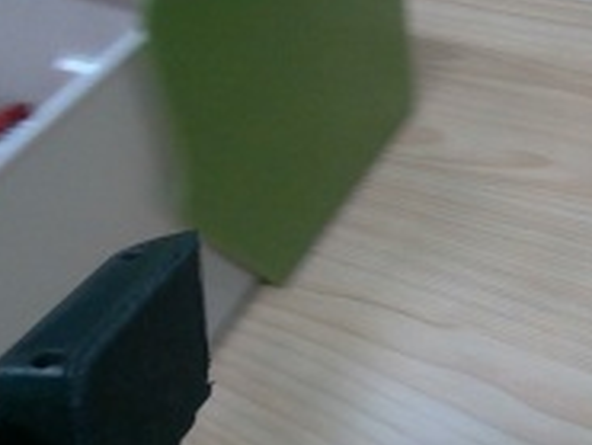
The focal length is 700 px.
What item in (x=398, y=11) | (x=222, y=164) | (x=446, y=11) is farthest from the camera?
(x=446, y=11)

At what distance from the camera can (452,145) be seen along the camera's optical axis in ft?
1.01

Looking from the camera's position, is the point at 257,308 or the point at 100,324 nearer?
the point at 100,324

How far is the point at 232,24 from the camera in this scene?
20.2 cm

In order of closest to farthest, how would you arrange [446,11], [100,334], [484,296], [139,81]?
[100,334] < [139,81] < [484,296] < [446,11]

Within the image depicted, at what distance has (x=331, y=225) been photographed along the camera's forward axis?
0.29 m

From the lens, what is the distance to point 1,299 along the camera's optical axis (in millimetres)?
168

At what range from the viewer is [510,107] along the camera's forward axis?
318 mm

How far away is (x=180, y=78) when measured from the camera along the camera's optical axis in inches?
7.50

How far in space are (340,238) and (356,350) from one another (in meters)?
0.06

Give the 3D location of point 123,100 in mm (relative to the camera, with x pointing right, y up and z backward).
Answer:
(-43, 30, -183)

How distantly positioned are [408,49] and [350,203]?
73mm

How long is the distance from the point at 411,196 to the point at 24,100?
16.0cm

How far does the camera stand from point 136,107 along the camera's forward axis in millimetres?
188

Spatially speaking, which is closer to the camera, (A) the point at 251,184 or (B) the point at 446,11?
(A) the point at 251,184

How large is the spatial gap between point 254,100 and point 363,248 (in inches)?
3.24

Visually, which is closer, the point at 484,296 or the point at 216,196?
the point at 216,196

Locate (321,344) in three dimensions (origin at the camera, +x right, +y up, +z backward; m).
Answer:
(0.010, -0.043, -0.245)

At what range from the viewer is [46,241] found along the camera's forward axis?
176 mm

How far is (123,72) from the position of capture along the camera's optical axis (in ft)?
0.59

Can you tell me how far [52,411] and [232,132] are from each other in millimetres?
153

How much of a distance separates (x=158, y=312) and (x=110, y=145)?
10.9 centimetres

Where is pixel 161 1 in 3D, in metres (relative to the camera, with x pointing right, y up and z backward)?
(-0.032, 0.054, -0.178)
